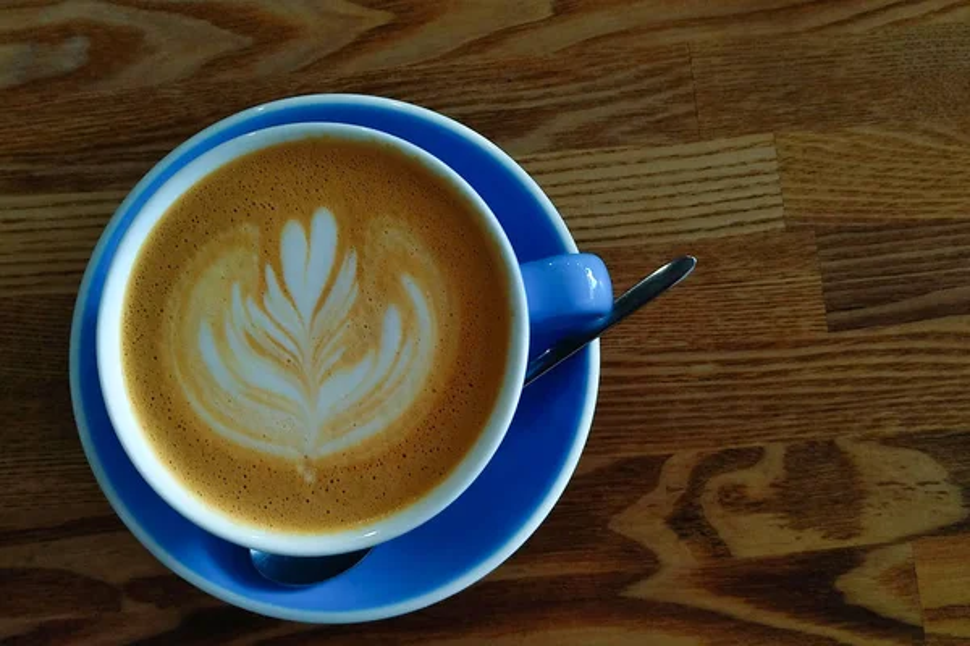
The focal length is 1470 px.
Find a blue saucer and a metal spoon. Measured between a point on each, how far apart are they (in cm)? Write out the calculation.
Blue saucer: at (455, 527), depth ≈ 39.8 cm
Metal spoon: at (534, 372), depth ≈ 39.5 cm
Difference in the image plane ≈ 4.7 cm
Depth difference = 39.8 - 39.5 = 0.3 cm
Straight-line distance = √(difference in the image plane² + depth difference²) = √(4.7² + 0.3²) = 4.7 cm
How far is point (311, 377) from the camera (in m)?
0.368
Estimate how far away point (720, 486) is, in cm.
43.0
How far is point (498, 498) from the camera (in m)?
0.398
